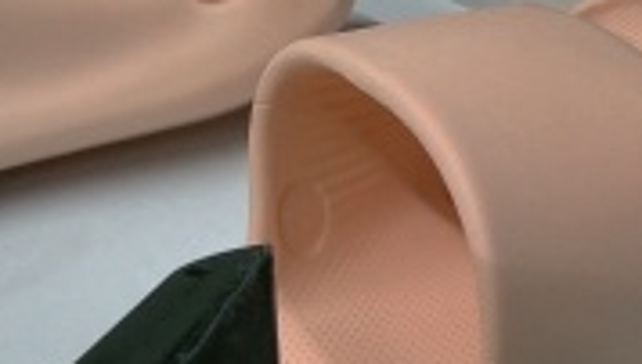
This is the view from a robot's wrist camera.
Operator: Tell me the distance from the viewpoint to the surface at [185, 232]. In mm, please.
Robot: Approx. 273 millimetres.
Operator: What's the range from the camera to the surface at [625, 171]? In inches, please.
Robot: Approx. 5.4 inches.
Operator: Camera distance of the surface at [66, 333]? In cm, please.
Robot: Approx. 25.4 centimetres.
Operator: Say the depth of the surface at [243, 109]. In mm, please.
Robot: Approx. 323 millimetres.
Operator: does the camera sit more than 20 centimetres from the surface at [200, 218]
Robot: Yes.
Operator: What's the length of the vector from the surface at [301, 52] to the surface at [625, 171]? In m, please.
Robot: Approx. 0.066 metres.
